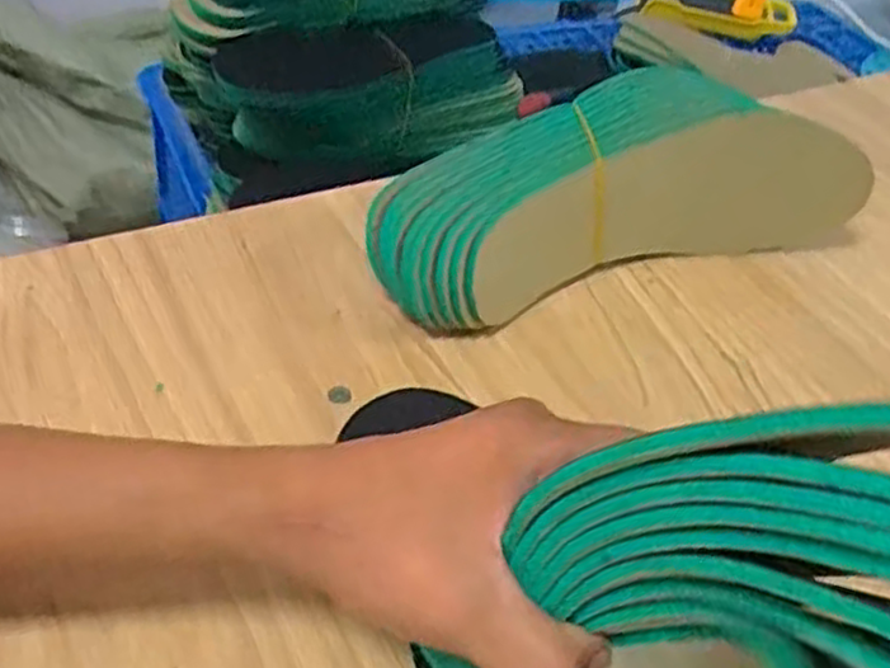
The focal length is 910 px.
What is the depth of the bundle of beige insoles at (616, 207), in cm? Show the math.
Opposite edges: (368, 264), (844, 137)
True span ≈ 25.8 cm
Apparent span = √((844 - 368)² + (264 - 137)²) = 493 px
Depth = focal length × true span / apparent span = 910 × 25.8 / 493 = 47.6 cm
